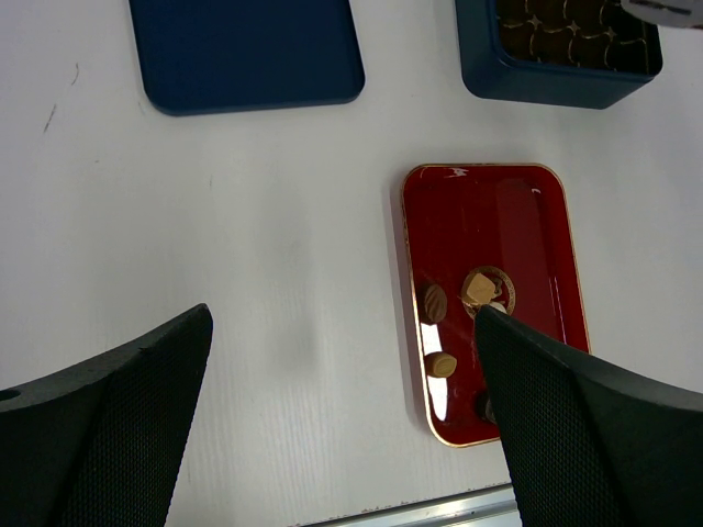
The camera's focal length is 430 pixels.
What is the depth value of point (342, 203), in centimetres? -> I'd say 37.1 cm.
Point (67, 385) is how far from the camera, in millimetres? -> Somewhere near 82 mm.
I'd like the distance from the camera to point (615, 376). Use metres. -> It's roughly 0.087 m from the lens.
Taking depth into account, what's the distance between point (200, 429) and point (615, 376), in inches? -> About 11.9 in apart.
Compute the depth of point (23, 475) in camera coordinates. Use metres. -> About 0.063 m from the camera.
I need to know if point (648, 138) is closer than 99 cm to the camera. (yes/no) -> yes
